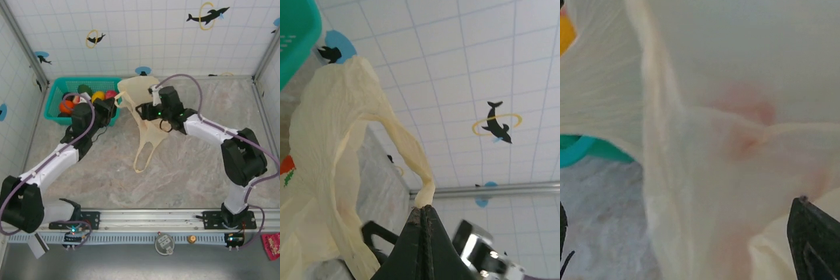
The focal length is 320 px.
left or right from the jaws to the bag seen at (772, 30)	Right
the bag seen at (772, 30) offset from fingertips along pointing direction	19.1 cm
